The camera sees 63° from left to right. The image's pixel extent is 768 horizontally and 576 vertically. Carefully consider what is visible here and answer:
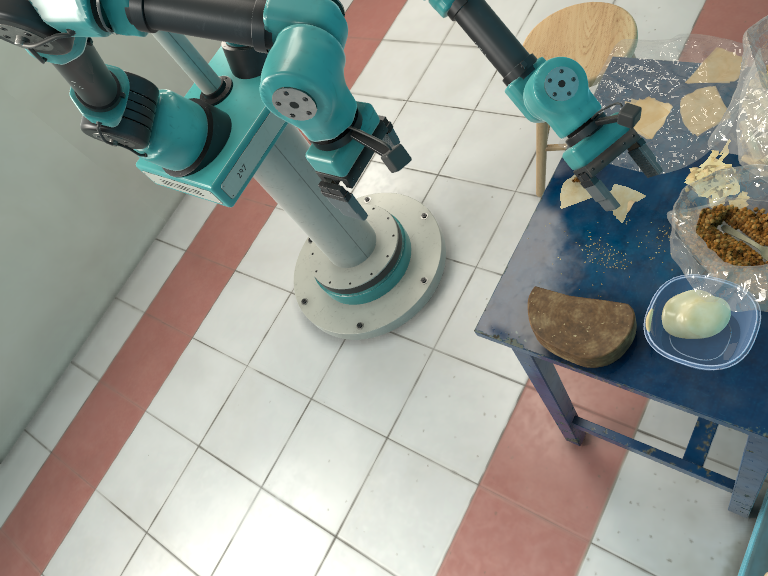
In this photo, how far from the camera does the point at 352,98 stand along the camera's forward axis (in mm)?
727

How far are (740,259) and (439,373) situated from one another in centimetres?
103.1

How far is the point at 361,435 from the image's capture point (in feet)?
6.00

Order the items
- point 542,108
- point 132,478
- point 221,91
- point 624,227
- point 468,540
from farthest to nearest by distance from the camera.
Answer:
point 132,478
point 468,540
point 221,91
point 624,227
point 542,108

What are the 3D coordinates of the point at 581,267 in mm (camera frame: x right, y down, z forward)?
(319, -33, 1008)

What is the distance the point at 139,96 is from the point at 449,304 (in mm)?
1068

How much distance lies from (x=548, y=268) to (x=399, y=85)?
1657 mm

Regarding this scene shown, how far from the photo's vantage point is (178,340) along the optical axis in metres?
2.31

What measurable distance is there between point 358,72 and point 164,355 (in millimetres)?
1387

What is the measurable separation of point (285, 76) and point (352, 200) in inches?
7.58

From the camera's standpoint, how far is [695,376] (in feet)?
2.83

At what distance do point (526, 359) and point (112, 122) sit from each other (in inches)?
34.33

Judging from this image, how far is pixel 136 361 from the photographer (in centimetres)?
234.2

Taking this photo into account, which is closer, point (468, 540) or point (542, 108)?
point (542, 108)

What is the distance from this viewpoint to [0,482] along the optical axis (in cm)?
232.8

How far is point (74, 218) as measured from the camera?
2335 millimetres

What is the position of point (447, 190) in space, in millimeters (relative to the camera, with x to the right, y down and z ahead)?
(217, -333, 2133)

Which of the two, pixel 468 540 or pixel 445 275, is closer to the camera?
pixel 468 540

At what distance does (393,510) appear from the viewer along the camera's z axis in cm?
168.8

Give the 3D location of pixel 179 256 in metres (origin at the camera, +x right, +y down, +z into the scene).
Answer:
(-0.827, -0.127, 2.525)

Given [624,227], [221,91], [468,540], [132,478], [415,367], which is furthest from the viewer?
[132,478]

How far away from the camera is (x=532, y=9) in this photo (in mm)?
2383

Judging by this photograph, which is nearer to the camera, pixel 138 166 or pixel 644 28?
pixel 138 166
